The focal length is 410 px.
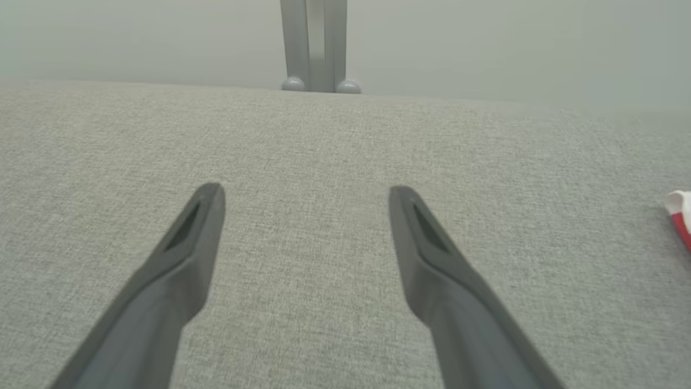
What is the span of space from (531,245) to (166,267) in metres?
0.186

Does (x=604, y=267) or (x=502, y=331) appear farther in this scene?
(x=604, y=267)

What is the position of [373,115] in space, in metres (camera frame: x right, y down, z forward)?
(0.020, -0.060, 0.317)

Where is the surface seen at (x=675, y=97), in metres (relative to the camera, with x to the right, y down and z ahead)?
(0.456, -0.135, 0.615)

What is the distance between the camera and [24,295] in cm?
17.7

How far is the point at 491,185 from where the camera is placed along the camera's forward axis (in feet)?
0.820

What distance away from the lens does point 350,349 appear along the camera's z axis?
0.170 meters

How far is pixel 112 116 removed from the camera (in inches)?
12.13

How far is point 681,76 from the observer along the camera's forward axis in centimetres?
59.4

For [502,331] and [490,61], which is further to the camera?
[490,61]

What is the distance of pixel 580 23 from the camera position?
1.831ft

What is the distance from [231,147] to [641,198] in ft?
0.795

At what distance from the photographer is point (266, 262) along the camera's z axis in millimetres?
198

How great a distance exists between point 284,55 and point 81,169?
440 millimetres

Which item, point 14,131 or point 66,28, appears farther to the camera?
point 66,28

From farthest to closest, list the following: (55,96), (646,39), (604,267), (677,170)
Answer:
(646,39) > (55,96) > (677,170) > (604,267)

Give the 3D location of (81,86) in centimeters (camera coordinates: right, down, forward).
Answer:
(-26.0, -10.6, 37.0)

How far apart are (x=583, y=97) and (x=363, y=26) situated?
1.085ft

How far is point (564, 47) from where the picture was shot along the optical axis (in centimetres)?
58.1

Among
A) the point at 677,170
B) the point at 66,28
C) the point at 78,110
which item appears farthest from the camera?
the point at 66,28

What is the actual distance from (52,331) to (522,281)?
207 millimetres

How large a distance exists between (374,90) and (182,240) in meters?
0.600

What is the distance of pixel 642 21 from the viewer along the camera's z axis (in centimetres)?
55.0
